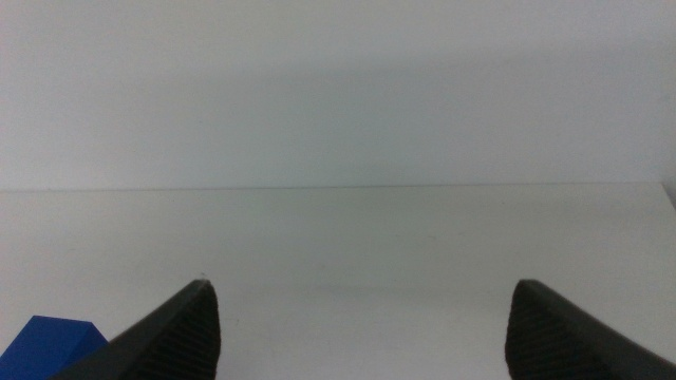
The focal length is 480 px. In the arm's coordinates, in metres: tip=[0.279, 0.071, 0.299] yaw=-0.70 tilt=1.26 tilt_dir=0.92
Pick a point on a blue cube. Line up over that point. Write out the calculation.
Blue cube: pixel (53, 346)
Where the gripper would land: below the picture
Gap right in the picture ≈ -0.218 m
Gap up in the picture ≈ 0.110 m
Picture right, in the arm's axes = (cos(yaw), sin(yaw)) = (cos(-0.70), sin(-0.70)) = (0.765, -0.644)
Picture up, in the arm's axes = (-sin(yaw), cos(yaw)) = (0.644, 0.765)
Move = gap right * picture right + gap up * picture up = -0.218 * (0.765, -0.644) + 0.110 * (0.644, 0.765) = (-0.096, 0.225) m
Target = tip + move = (0.279, 0.071) + (-0.096, 0.225) = (0.183, 0.296) m
Length of the move = sqrt((-0.096)^2 + 0.225^2) = 0.245 m
Lined up already (within 0.02 m)? 0.245 >= 0.02, so no
